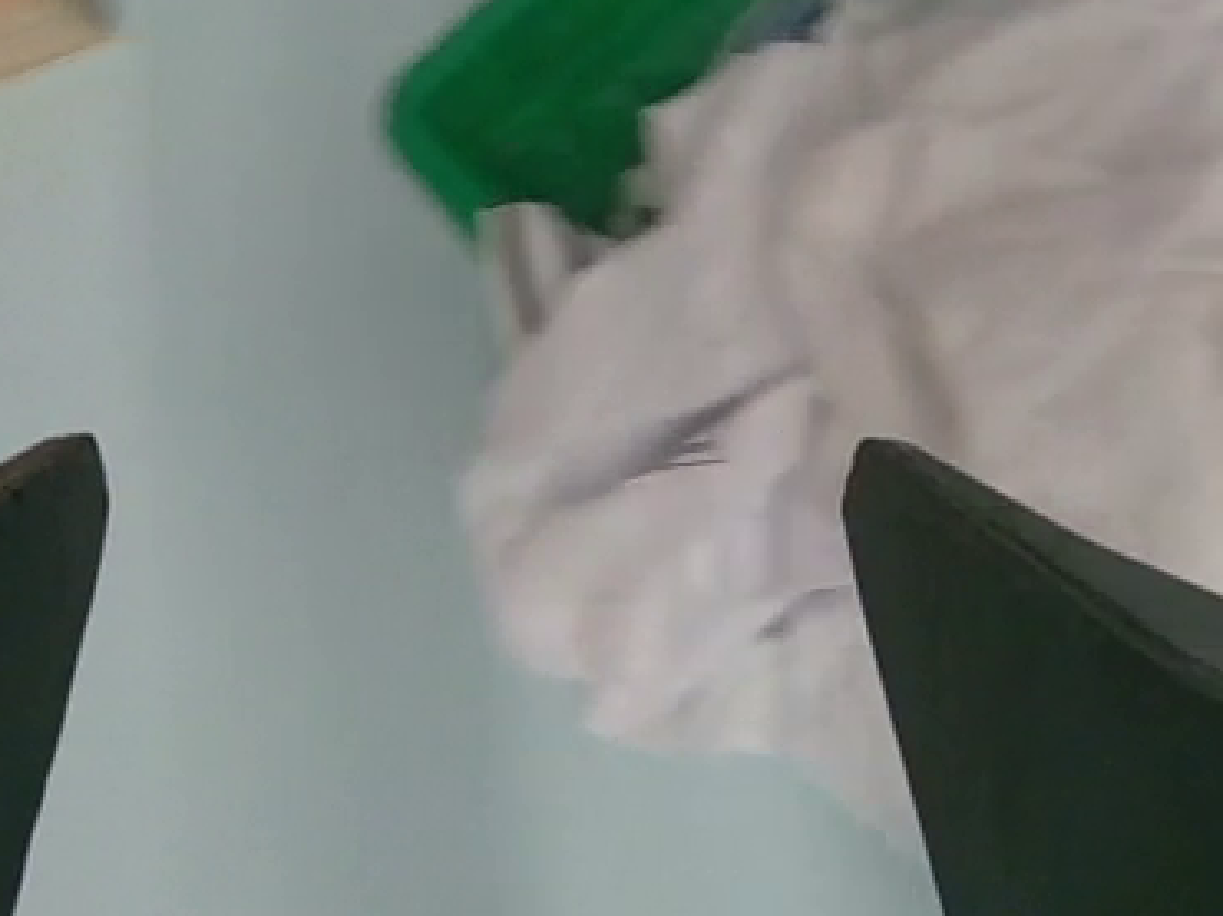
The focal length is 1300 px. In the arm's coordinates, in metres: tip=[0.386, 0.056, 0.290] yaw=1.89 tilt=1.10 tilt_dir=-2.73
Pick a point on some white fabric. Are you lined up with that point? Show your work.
White fabric: at (1132, 216)
Going straight down, the gripper lands at: (620, 522)
Offset right in the picture ≈ 0.117 m
Offset up in the picture ≈ 0.061 m
Picture right, in the arm's axes = (cos(yaw), sin(yaw)) = (cos(1.89), sin(1.89)) = (-0.314, 0.949)
Picture up, in the arm's axes = (-sin(yaw), cos(yaw)) = (-0.949, -0.314)
Move = offset right * picture right + offset up * picture up = 0.117 * (-0.314, 0.949) + 0.061 * (-0.949, -0.314) = (-0.095, 0.092) m
Target = tip + move = (0.386, 0.056) + (-0.095, 0.092) = (0.291, 0.148) m
Distance to move = sqrt((-0.095)^2 + 0.092^2) = 0.132 m
Lined up (within 0.02 m)? 0.132 >= 0.02, so no
